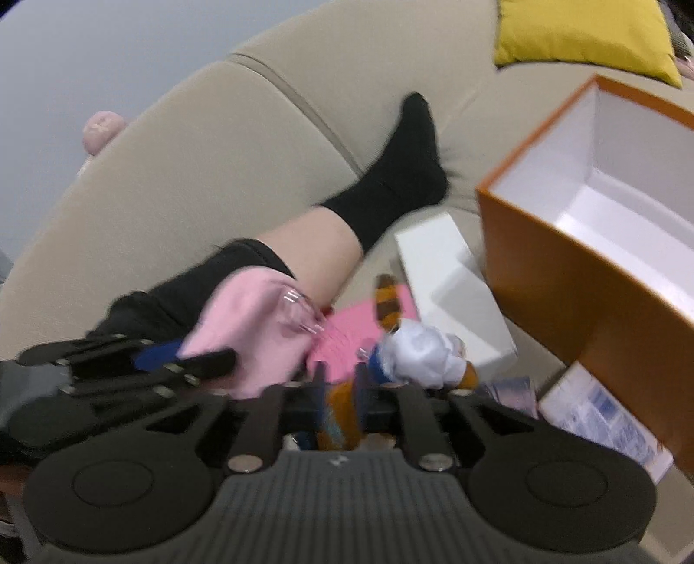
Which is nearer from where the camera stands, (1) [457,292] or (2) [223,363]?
(2) [223,363]

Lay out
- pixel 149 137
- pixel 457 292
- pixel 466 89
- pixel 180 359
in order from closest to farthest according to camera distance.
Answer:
1. pixel 180 359
2. pixel 457 292
3. pixel 149 137
4. pixel 466 89

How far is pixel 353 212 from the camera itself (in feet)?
1.154

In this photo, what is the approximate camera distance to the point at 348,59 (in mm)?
395

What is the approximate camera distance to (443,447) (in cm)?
6.0

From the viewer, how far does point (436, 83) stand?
464 mm

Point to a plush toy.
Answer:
(412, 359)

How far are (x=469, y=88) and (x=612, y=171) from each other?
1.269ft

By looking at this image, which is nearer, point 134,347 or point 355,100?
point 134,347

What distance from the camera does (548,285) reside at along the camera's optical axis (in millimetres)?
159

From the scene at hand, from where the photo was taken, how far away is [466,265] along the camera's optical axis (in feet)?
0.827

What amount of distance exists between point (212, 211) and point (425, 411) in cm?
34.3

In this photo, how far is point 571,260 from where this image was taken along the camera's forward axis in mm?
128

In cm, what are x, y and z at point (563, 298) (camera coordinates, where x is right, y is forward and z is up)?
(12.3, 15.2, -0.4)

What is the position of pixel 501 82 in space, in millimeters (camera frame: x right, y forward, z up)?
(308, 488, 408)

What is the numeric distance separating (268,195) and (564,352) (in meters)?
0.346

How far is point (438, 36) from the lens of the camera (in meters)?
0.458

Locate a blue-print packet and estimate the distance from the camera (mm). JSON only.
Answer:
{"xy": [607, 416], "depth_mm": 140}

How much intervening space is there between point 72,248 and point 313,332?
31.1 cm
